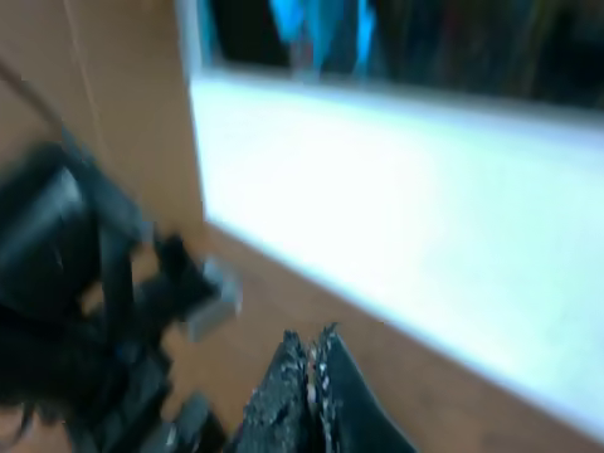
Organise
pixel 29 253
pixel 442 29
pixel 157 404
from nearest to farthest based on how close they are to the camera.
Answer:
pixel 29 253, pixel 157 404, pixel 442 29

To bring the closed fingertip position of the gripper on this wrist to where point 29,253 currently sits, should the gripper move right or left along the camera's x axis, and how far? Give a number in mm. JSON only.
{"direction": "left", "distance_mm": 117}

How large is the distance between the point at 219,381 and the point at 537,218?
1.577 feet

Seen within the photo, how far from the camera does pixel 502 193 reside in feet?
1.694

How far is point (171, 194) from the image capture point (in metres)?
0.986

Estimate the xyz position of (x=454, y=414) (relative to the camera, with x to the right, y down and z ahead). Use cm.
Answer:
(20.3, 25.0, 54.1)

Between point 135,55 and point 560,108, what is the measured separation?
2.485 feet

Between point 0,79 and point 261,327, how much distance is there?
0.606 meters

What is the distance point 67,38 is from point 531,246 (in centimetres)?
82.9

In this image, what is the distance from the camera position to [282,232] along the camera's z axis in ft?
2.894

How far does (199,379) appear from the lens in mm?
598

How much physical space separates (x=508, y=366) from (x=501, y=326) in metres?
0.066

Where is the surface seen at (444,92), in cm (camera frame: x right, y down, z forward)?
(20.1, -18.9, 57.4)

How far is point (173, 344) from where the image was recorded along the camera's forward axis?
2.165 feet

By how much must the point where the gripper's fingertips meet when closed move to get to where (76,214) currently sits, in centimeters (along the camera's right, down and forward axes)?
(-9.7, -4.0, 8.1)

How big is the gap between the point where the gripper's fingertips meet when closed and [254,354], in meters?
0.574

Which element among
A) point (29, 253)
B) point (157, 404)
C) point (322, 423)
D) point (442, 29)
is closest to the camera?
point (322, 423)

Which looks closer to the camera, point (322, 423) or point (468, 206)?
point (322, 423)

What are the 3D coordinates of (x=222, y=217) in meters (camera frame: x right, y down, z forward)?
(-0.203, -0.024, 1.036)

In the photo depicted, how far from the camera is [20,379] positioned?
199 mm

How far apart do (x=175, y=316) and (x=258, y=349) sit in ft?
1.361

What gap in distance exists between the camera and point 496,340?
1.958 feet

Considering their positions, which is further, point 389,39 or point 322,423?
point 389,39

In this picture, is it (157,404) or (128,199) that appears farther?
(157,404)

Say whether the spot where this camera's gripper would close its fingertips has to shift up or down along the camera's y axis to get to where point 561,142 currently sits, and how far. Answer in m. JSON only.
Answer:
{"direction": "up", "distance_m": 0.127}

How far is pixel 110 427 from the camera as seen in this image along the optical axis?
0.748 feet

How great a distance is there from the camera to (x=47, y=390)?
0.210 metres
